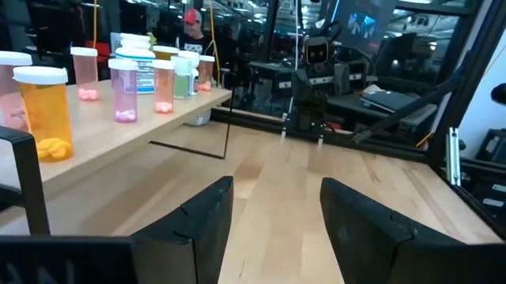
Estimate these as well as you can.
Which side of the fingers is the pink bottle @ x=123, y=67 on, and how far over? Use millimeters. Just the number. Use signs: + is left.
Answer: +153
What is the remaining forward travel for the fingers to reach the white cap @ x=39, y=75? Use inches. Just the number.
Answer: 3.8
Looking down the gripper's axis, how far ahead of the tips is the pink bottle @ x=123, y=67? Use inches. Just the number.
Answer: 7.4
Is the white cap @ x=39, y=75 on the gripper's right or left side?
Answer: left
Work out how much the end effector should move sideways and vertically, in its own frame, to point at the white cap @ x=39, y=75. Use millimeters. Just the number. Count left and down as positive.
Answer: +170, -40
